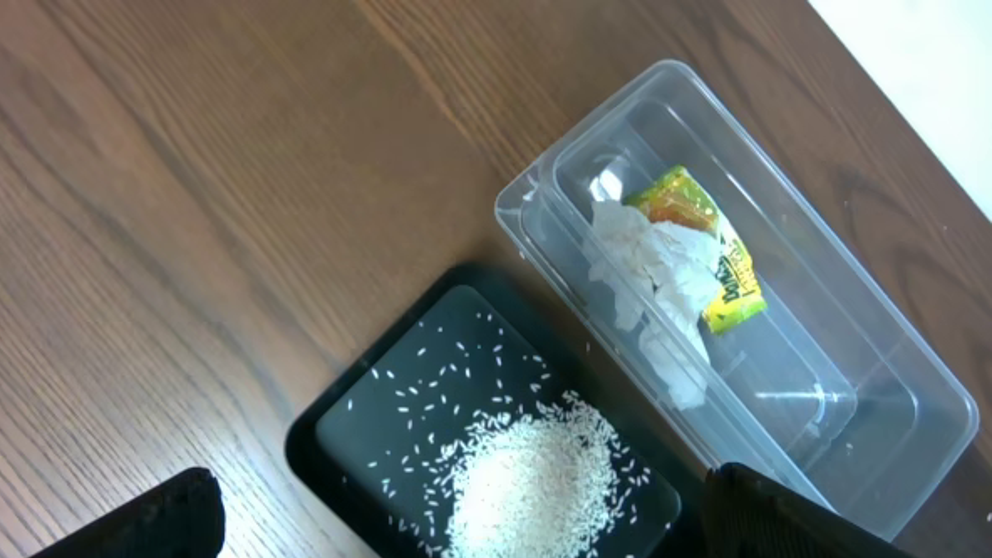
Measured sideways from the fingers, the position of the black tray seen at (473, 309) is 0.011 m to the right.
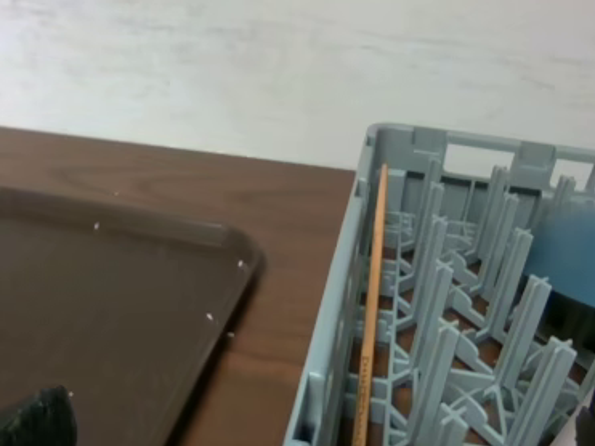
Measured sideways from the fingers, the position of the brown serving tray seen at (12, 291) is 0.224 m to the left.
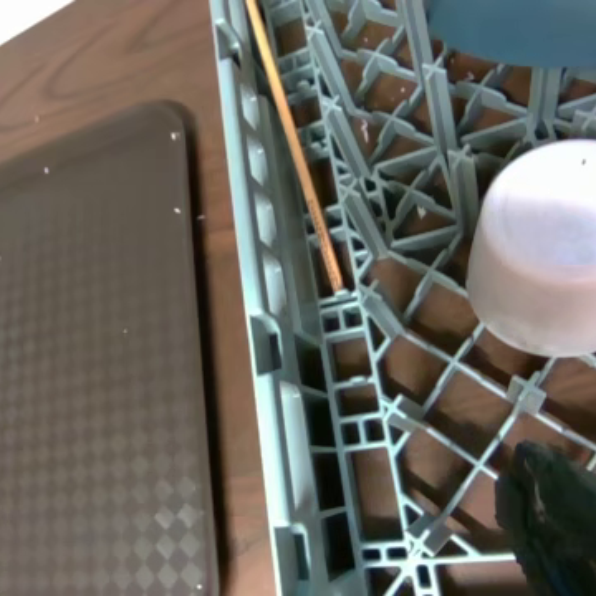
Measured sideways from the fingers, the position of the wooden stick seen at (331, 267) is 0.062 m to the right.
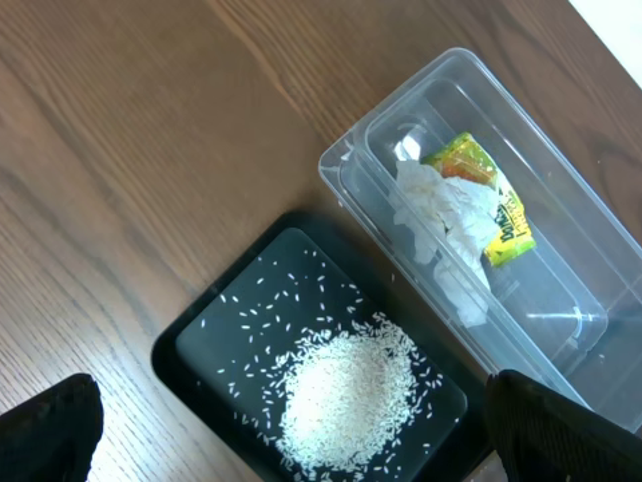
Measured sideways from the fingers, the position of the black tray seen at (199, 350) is 0.081 m to the left.
